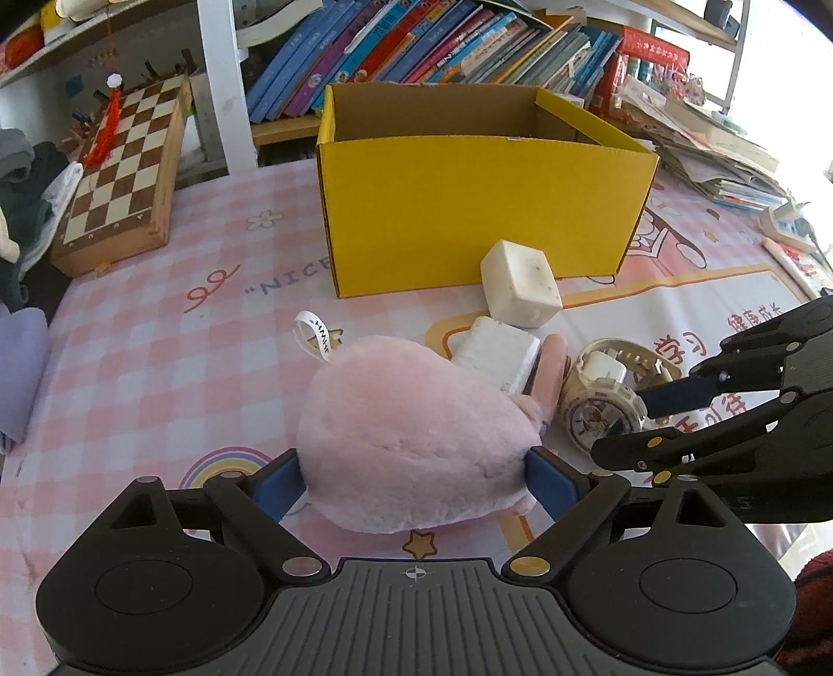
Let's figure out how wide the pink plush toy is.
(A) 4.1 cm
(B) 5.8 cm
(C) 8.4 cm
C
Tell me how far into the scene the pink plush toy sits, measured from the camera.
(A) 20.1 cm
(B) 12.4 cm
B
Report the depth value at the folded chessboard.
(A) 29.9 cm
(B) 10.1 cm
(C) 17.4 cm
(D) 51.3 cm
A
